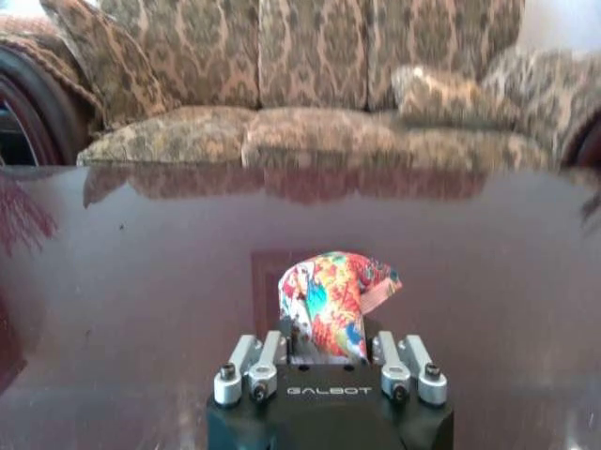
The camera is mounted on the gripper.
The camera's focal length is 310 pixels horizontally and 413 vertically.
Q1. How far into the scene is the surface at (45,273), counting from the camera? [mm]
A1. 342 mm

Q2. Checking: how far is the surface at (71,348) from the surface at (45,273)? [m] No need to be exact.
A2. 0.13 m

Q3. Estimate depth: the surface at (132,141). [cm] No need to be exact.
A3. 101 cm

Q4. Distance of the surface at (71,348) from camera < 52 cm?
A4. yes

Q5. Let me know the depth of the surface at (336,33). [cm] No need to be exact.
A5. 147 cm

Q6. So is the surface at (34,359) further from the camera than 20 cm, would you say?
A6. yes

